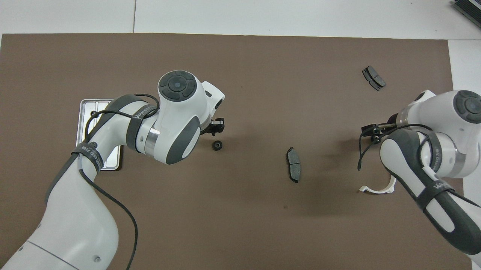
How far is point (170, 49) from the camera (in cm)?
92.4
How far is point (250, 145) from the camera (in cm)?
88.0
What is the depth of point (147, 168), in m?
0.860
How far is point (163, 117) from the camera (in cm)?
49.5
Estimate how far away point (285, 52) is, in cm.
92.4
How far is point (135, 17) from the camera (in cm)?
94.0
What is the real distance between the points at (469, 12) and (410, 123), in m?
0.721
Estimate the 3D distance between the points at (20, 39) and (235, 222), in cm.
100.8
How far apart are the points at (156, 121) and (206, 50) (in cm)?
52.1
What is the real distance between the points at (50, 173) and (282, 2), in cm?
101.0
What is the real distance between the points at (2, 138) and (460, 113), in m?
1.278
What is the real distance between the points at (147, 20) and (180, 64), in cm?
21.1
